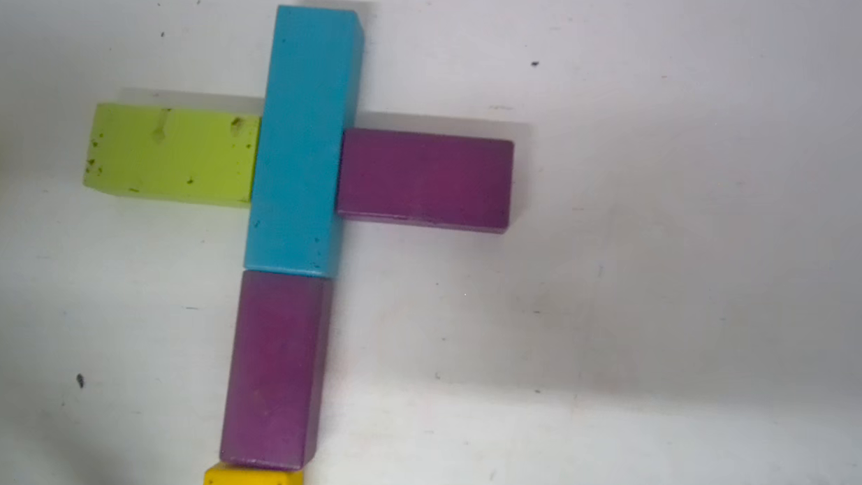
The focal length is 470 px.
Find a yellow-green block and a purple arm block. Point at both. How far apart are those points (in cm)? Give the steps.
Yellow-green block: pixel (161, 154), depth ≈ 16.4 cm
Purple arm block: pixel (412, 177), depth ≈ 16.0 cm
Offset in the image plane ≈ 8.8 cm
Depth offset = 16.4 − 16.0 = 0.4 cm
Total distance = √(offset in the image plane² + depth offset²) = √(8.8² + 0.4²) = 8.8 cm
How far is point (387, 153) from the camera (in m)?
0.16
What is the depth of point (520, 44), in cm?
17.8
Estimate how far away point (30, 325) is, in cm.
17.5
